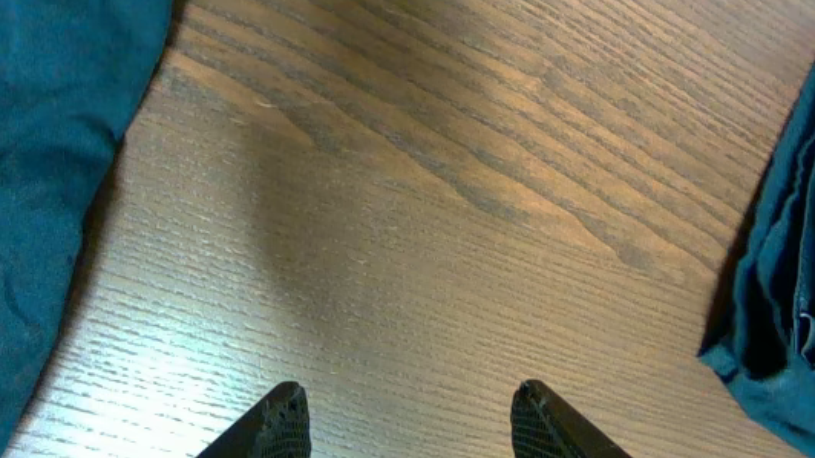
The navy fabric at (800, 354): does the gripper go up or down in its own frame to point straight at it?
down

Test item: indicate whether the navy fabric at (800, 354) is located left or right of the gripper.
right

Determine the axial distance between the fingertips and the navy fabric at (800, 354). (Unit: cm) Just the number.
13.6

